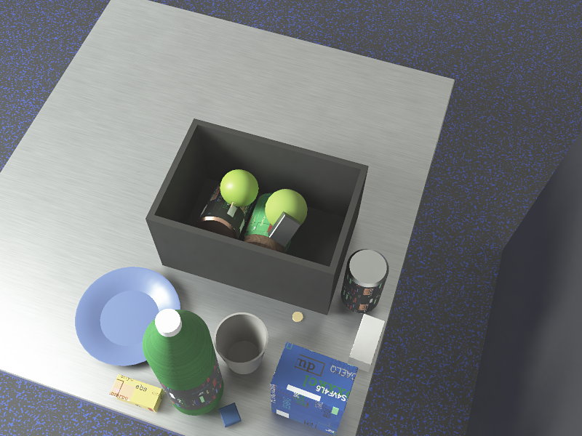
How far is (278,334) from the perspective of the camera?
44.27 inches

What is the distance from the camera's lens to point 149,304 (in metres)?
1.142

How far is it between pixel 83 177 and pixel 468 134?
4.188 feet

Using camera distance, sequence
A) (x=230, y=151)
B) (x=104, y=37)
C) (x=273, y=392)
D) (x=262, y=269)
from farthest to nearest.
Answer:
(x=104, y=37) > (x=230, y=151) > (x=262, y=269) > (x=273, y=392)

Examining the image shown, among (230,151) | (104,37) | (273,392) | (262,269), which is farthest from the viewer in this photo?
(104,37)

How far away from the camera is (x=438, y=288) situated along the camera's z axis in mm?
1858

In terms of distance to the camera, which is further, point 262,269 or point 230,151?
point 230,151

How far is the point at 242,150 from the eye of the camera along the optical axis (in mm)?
1142

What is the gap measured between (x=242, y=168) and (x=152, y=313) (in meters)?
0.294

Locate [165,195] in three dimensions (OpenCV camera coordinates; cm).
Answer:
(-19.7, -3.6, 106.1)

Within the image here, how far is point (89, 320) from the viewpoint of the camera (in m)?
1.120

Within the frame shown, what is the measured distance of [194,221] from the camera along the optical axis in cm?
122.0

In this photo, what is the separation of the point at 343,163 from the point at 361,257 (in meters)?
0.153

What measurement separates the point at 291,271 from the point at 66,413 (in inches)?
37.41

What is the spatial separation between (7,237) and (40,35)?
130.3 cm

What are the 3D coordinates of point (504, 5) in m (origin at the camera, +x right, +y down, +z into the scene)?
(0.749, -0.747, 2.375)

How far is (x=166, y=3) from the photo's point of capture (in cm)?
235.6

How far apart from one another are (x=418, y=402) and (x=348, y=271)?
797mm

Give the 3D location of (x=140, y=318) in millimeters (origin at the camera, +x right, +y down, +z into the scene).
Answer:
(-252, 168, 1130)

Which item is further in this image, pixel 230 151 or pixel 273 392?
pixel 230 151

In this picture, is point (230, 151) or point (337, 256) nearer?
point (337, 256)

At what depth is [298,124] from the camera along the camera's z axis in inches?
52.39

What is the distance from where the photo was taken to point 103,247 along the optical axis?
1.197 m
